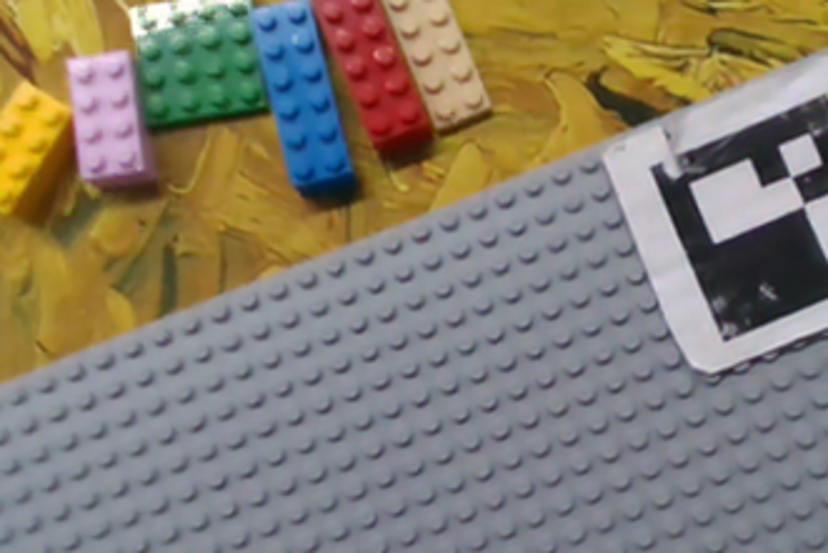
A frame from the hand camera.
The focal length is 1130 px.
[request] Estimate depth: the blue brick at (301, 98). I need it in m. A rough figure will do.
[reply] 0.29 m.
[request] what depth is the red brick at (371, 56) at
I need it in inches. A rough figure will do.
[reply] 11 in.
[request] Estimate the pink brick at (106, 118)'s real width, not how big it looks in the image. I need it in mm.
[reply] 17 mm.
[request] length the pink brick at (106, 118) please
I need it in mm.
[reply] 34 mm.
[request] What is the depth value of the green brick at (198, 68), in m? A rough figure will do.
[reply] 0.30 m.
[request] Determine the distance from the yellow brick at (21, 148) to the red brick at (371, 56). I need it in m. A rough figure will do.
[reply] 0.09 m.
